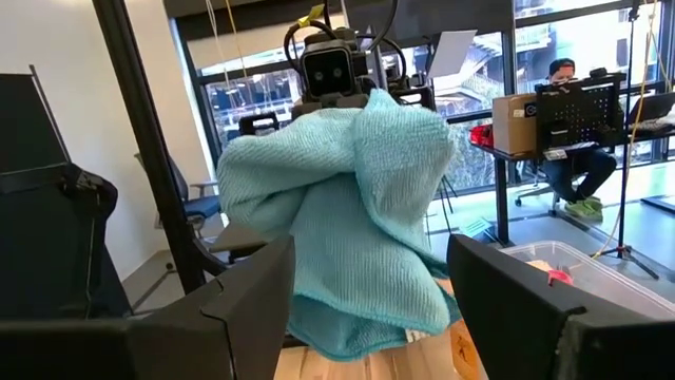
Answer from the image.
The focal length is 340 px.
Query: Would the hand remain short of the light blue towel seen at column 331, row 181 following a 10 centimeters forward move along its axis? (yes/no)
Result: No
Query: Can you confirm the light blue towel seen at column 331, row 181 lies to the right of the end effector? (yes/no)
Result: No
